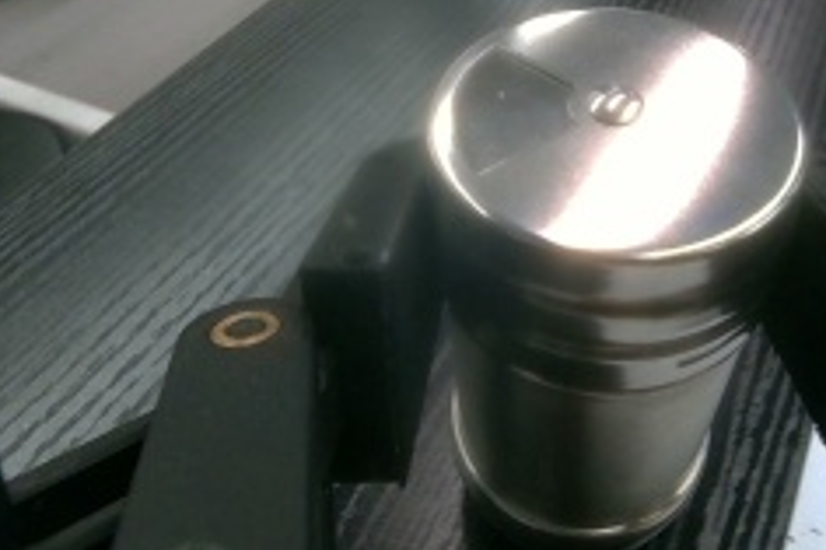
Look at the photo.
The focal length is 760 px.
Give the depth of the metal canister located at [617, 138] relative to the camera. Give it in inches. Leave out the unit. 2.7
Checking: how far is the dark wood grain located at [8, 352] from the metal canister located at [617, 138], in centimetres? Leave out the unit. 15.5
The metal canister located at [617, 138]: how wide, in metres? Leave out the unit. 0.030
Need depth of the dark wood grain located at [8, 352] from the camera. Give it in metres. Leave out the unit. 0.160
